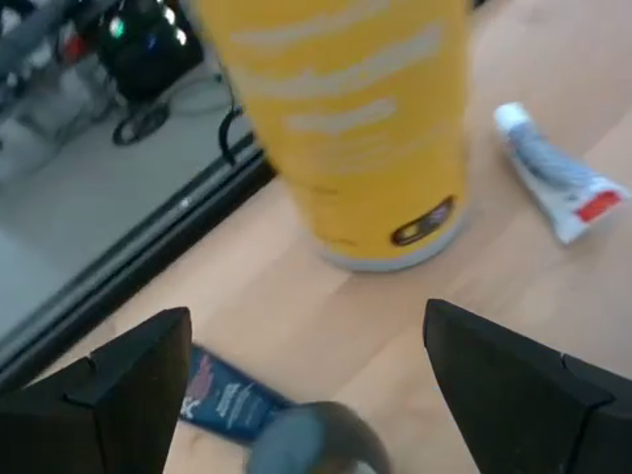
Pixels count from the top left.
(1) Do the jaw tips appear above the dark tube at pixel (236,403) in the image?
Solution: yes
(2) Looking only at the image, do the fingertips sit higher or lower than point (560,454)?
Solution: higher
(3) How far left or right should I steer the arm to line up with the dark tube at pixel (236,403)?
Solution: left by 2.6 cm
